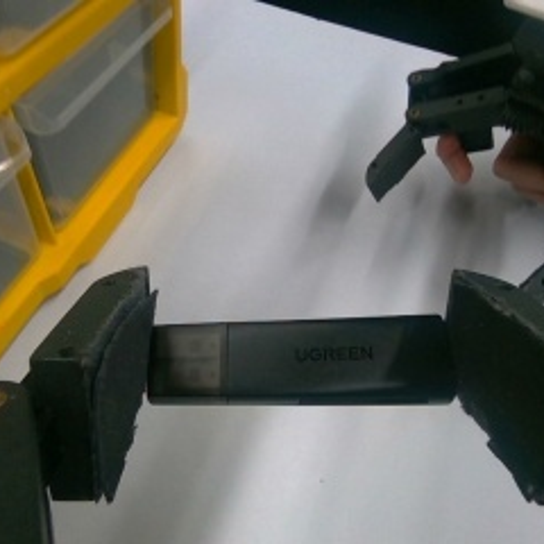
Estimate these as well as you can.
Prompt: distance camera the black UGREEN USB stick
(in inches) Roughly is fine.
Response: 3

Prompt: Give the true size of the black UGREEN USB stick along its longest axis. (in inches) Roughly is fine.
Response: 2

